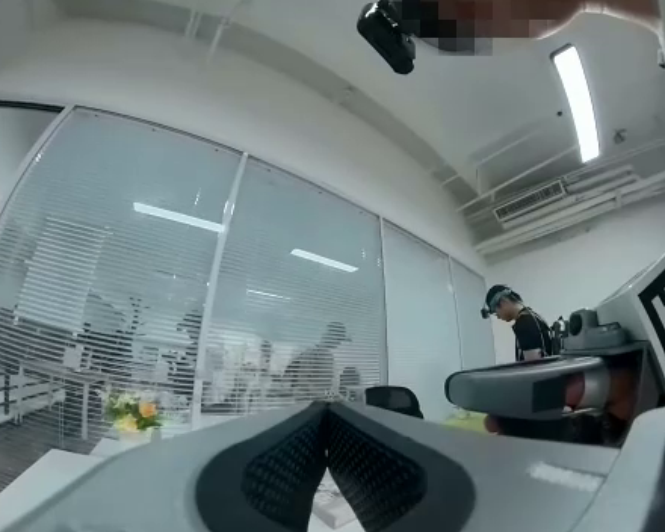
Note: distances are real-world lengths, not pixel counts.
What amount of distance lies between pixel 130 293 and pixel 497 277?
3909mm

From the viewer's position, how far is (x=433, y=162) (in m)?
2.613

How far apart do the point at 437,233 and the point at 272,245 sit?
1888 millimetres

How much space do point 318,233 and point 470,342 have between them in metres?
2.037

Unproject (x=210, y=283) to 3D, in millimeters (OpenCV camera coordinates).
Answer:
(-531, 68, 916)

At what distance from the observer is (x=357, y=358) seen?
1238 mm

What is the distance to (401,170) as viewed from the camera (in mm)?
2333

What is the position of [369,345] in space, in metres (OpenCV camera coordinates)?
(0.230, 0.481, 1.323)

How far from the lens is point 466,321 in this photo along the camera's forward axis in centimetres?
222.4

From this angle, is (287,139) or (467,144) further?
(467,144)

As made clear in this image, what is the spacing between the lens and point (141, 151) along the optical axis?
88.6 cm

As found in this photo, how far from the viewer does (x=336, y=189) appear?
1.586 metres

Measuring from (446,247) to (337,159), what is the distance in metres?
1.518

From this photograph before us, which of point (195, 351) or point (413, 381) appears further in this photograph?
point (413, 381)

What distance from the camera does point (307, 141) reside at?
63.37 inches

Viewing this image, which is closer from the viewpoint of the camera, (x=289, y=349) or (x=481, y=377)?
(x=481, y=377)

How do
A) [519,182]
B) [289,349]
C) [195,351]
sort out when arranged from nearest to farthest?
[195,351] < [289,349] < [519,182]

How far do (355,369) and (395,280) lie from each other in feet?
2.439

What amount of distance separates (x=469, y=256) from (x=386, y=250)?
5.757 ft

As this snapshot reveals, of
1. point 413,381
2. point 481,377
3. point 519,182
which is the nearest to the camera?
point 481,377

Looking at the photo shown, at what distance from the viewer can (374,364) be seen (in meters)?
1.296

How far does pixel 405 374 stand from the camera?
1.431 m

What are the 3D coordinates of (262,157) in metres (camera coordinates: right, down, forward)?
(-0.417, -0.664, 1.301)
